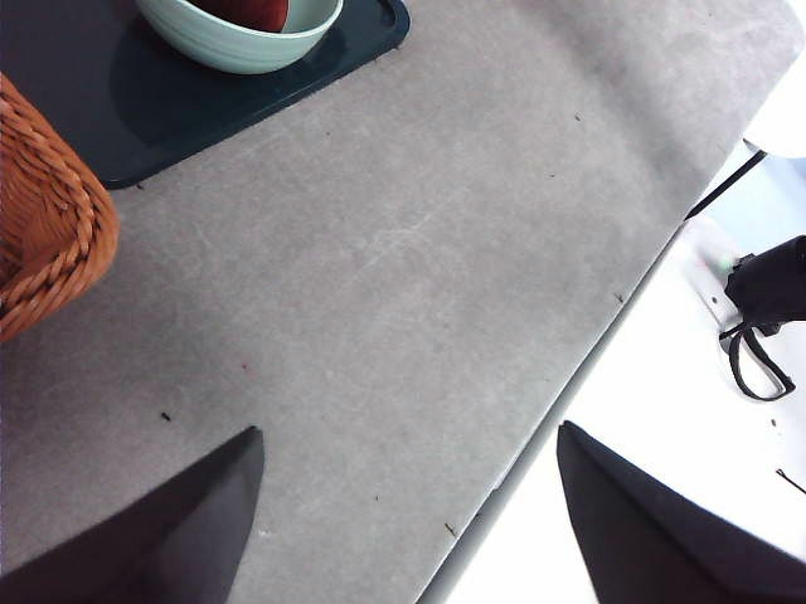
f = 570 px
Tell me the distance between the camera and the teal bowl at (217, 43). Approx. 28.9 centimetres
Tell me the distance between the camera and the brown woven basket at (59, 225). Approx. 23.3 centimetres
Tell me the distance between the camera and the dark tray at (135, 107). Approx. 31.2 centimetres
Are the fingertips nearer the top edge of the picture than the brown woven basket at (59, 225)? No
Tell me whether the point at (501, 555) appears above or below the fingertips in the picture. Below
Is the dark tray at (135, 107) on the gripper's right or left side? Left
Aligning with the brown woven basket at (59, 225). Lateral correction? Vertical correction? 14.4 centimetres to the left, 1.9 centimetres up
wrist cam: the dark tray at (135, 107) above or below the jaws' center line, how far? 6.1 centimetres up
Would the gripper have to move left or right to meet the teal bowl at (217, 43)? Left
